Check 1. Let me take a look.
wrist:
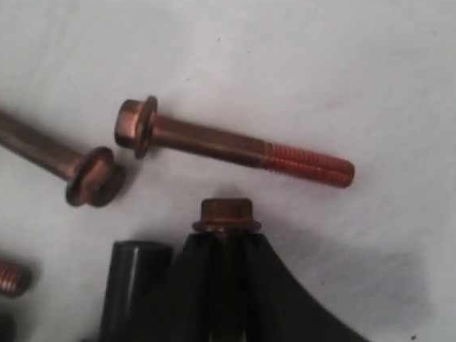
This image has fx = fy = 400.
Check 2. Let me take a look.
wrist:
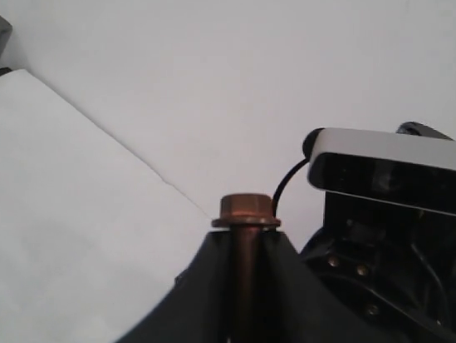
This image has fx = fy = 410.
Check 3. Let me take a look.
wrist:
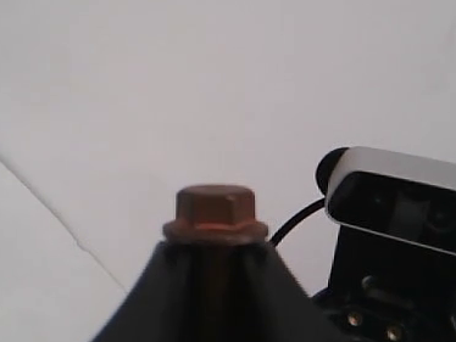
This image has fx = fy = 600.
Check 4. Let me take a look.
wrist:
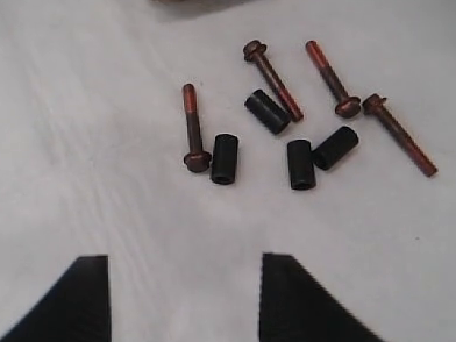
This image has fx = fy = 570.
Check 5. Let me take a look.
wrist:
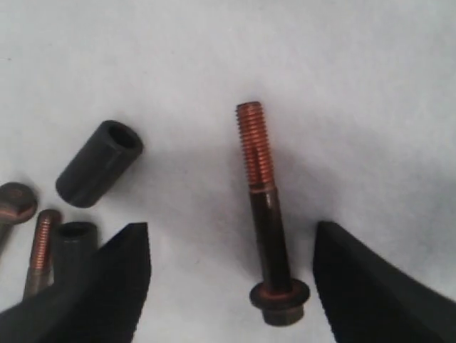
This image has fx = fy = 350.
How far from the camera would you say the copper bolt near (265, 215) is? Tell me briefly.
Depth: 11 cm.
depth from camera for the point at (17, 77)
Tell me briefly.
That's 15 cm.
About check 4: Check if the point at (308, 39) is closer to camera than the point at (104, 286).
No
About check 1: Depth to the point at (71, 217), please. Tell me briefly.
Around 12 cm.
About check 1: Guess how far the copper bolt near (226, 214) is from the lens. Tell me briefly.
The camera is 11 cm from the copper bolt near (226, 214).
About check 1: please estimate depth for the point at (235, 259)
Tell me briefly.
The camera is 11 cm from the point at (235, 259).
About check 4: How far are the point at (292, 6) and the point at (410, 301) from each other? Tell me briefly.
My estimate is 25 cm.
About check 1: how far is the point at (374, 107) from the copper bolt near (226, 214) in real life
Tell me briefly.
I get 6 cm.
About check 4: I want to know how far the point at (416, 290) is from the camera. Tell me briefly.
Estimated at 40 cm.
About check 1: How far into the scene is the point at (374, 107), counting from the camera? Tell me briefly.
About 12 cm from the camera.
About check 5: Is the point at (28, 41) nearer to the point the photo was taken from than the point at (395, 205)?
No
